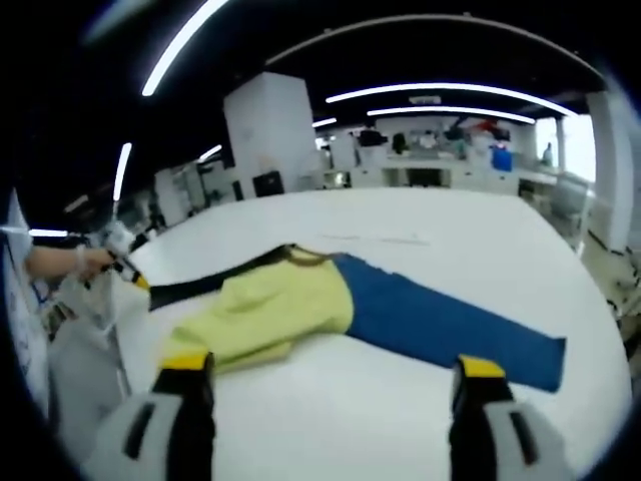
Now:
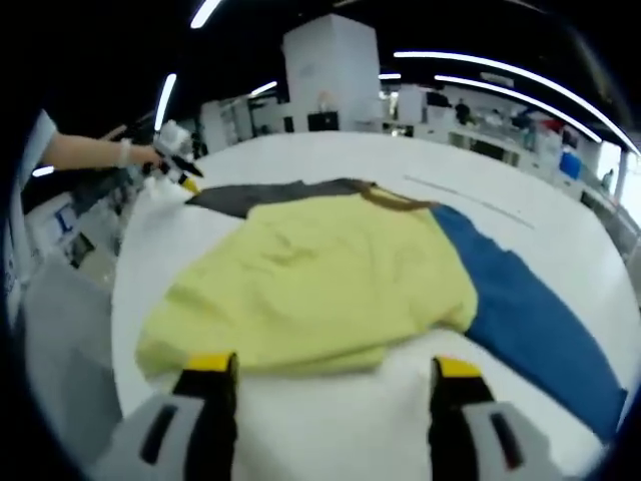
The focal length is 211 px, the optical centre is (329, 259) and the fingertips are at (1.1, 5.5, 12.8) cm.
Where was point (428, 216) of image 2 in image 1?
[330, 265]
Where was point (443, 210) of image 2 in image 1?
[342, 258]
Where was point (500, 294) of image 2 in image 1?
[376, 304]
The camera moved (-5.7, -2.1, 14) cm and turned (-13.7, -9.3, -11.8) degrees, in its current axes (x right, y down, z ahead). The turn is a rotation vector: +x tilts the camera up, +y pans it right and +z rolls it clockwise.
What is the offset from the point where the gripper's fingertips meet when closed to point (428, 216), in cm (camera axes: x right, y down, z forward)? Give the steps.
Match in image 1: (330, 265)
Lens distortion: too large to triangulate
Depth by eye ≈ 25.8 cm
Right of the camera ≈ 13.2 cm
Down from the camera ≈ -5.8 cm
From the fingertips = (right, down, depth) − fingertips = (13.2, -5.8, 25.8) − (1.1, 5.5, 12.8) = (12.1, -11.3, 13.0) cm
Between the fingers? no
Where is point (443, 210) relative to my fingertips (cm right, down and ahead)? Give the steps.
Match in image 1: (342, 258)
Lens distortion: too large to triangulate
Depth by eye ≈ 26.5 cm
Right of the camera ≈ 16.2 cm
Down from the camera ≈ -7.0 cm
From the fingertips = (right, down, depth) − fingertips = (16.2, -7.0, 26.5) − (1.1, 5.5, 12.8) = (15.1, -12.5, 13.7) cm
Between the fingers? no
